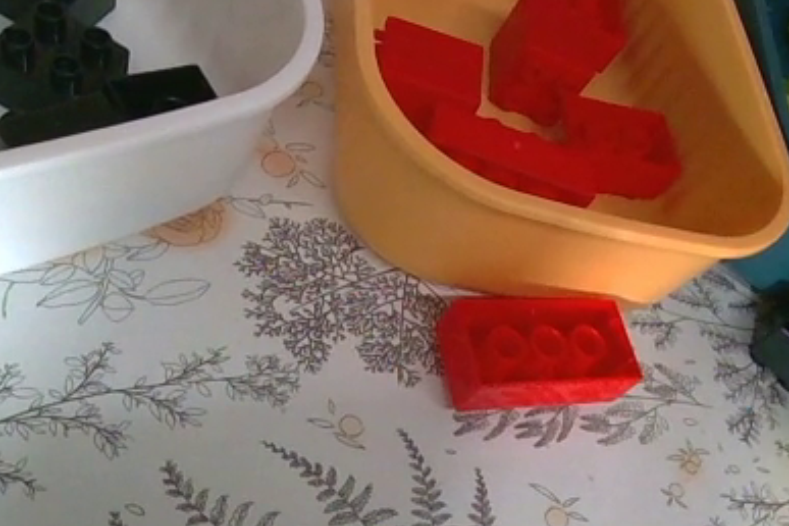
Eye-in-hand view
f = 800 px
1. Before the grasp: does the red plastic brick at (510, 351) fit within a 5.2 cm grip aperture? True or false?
true
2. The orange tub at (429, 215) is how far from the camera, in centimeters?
24.0 cm
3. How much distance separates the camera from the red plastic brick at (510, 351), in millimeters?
259 mm
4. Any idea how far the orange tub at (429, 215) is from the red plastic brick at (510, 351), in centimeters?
5.2 cm
